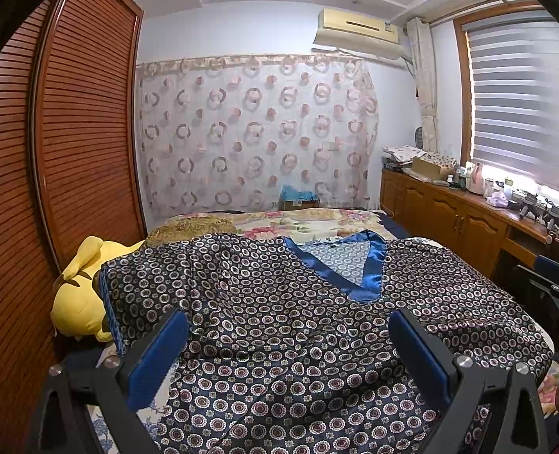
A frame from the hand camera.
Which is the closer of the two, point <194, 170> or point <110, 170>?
Point <110, 170>.
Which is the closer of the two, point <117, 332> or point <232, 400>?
Point <232, 400>.
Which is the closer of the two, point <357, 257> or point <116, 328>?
Point <116, 328>.
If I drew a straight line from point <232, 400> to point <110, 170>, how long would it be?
1119 mm.
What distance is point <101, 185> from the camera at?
828 mm.
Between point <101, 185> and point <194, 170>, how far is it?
1286 mm.
